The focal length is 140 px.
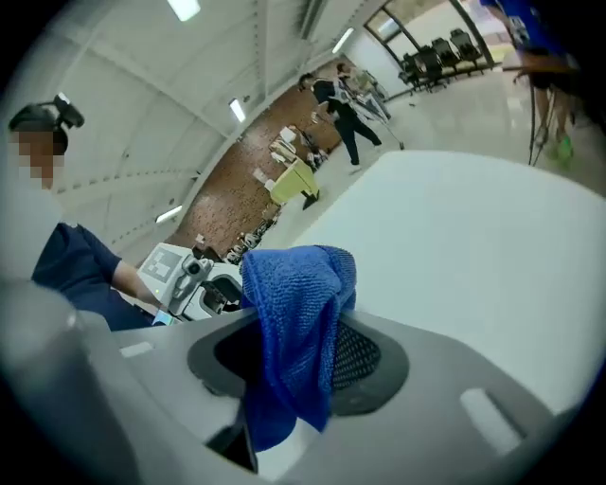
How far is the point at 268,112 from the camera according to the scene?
3.313 m

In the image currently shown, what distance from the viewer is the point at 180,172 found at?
2781 millimetres

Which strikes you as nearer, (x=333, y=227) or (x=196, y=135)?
(x=333, y=227)

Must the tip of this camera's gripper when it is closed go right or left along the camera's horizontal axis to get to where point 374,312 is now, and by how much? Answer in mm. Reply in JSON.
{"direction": "right", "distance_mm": 89}

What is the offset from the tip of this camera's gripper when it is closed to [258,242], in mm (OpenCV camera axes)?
(-1118, 70, 3679)

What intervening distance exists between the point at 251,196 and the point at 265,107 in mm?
2694

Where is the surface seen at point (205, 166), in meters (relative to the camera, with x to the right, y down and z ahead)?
(-2.837, -2.135, 3.595)

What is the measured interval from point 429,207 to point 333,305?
0.192 metres

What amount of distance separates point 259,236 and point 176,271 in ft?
12.659

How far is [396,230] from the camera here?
0.181 meters

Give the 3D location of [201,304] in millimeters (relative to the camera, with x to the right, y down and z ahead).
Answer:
(-142, 96, 170)

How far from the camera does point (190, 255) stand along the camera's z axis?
19.9cm

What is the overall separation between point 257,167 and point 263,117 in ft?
4.861

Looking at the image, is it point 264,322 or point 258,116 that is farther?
point 258,116

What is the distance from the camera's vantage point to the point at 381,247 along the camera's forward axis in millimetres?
186

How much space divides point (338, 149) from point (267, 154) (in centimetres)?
206.3

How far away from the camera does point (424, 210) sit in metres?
0.159

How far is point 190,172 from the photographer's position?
3267mm

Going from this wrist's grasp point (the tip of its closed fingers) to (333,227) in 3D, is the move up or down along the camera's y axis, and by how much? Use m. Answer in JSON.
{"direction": "up", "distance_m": 0.074}

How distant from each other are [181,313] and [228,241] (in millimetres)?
5133

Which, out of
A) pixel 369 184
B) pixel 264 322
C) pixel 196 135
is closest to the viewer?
pixel 264 322

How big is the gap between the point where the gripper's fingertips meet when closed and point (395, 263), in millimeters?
133

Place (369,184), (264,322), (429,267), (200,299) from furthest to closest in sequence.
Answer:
(369,184) > (200,299) > (429,267) > (264,322)

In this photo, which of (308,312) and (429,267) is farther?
(429,267)

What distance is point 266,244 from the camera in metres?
3.207

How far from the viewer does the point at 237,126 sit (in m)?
3.283

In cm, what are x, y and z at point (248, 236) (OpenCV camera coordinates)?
(-138.6, -3.0, 369.4)
